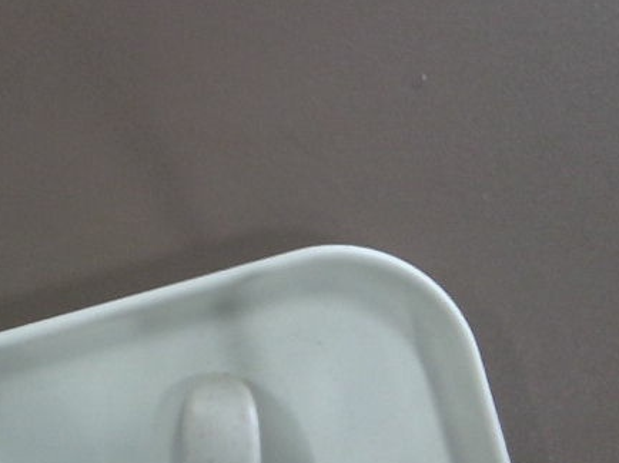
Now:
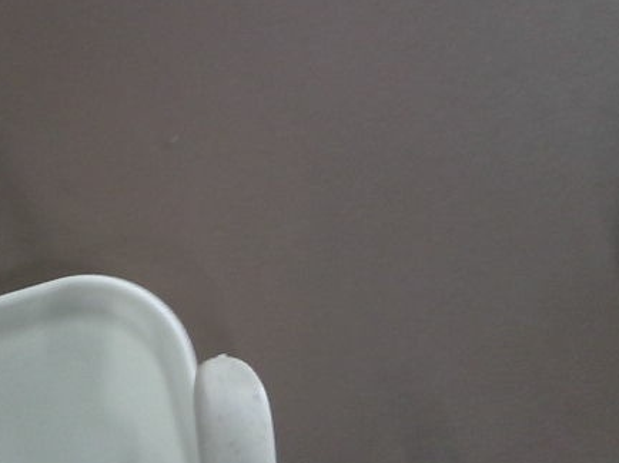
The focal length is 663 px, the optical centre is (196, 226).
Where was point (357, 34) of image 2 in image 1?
out of view
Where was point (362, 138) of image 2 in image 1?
out of view
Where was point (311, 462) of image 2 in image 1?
out of view
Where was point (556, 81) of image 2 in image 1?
out of view
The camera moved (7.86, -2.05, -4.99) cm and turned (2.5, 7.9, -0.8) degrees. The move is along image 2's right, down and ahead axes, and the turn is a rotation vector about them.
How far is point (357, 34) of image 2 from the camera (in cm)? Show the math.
Match in image 1: out of view, so can't triangulate
Estimated depth ≈ 24.2 cm
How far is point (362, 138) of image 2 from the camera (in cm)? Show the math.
Match in image 1: out of view, so can't triangulate
Estimated depth ≈ 23.6 cm
